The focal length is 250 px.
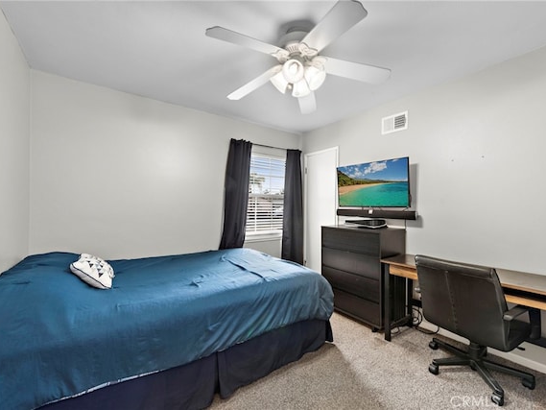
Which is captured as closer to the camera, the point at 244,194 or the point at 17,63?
the point at 17,63

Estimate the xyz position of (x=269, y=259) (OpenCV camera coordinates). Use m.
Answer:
(-0.04, 0.58, 2.65)

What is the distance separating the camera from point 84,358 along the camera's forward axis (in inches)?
48.8

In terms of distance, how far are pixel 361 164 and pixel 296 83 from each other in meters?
1.57

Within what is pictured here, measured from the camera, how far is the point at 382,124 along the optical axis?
300 cm

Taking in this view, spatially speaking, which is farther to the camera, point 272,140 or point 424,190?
point 272,140

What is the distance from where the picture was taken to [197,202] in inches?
129

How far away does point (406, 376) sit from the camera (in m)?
1.85

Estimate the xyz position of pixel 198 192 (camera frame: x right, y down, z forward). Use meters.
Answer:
(-0.98, -0.17, 3.29)

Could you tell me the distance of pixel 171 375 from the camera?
4.95 ft

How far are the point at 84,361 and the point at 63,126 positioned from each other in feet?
7.52

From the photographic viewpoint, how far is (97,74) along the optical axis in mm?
2424

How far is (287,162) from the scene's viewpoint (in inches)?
159

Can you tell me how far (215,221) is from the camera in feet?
11.2

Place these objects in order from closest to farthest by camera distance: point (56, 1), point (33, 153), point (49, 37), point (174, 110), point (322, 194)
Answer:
point (56, 1), point (49, 37), point (33, 153), point (174, 110), point (322, 194)

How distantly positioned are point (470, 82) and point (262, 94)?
6.67 ft

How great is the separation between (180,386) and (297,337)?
3.08ft

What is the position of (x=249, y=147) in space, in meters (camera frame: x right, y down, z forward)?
(-0.33, -0.83, 3.59)

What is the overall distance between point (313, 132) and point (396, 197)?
1894mm

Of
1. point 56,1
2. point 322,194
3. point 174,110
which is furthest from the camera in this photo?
point 322,194

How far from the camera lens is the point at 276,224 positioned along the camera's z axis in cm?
407

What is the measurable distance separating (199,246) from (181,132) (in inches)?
57.9

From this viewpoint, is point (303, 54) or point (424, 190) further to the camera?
point (424, 190)
